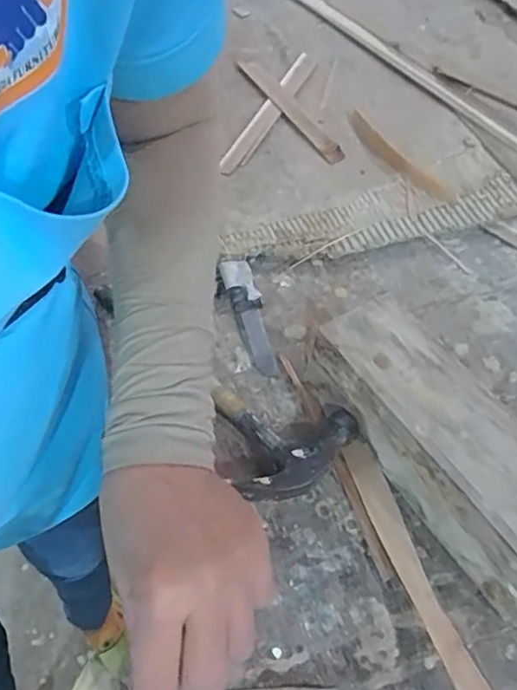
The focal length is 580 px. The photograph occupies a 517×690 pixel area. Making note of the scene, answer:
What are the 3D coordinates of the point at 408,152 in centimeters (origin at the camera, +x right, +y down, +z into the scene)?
(15.3, -19.8, 62.8)

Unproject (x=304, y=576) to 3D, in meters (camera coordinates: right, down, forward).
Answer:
(0.029, 0.149, 0.369)

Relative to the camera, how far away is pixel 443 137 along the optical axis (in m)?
0.647

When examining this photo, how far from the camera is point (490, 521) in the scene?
1.107 feet

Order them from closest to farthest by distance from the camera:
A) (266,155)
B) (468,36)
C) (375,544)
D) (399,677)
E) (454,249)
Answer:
1. (399,677)
2. (375,544)
3. (454,249)
4. (266,155)
5. (468,36)

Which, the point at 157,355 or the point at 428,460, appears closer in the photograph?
the point at 157,355

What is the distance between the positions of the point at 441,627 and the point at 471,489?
8.2 centimetres

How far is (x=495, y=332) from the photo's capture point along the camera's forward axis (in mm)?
498

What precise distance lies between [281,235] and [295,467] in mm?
231

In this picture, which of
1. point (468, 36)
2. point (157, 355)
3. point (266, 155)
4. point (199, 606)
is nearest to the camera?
point (199, 606)

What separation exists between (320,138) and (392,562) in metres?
0.434

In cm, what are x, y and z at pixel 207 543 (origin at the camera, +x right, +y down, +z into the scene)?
(-2.3, 8.7, 24.9)

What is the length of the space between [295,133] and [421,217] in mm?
167

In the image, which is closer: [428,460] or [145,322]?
[145,322]

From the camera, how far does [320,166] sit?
600mm

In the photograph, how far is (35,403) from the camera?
328 millimetres

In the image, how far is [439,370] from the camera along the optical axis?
39.4cm

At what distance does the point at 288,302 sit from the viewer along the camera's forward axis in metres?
0.501

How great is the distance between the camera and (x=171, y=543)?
0.814 ft

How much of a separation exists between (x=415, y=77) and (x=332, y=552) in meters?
0.558

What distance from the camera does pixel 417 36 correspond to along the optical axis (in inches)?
30.09

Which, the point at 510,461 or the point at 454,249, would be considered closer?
the point at 510,461

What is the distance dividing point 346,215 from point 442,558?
314 millimetres
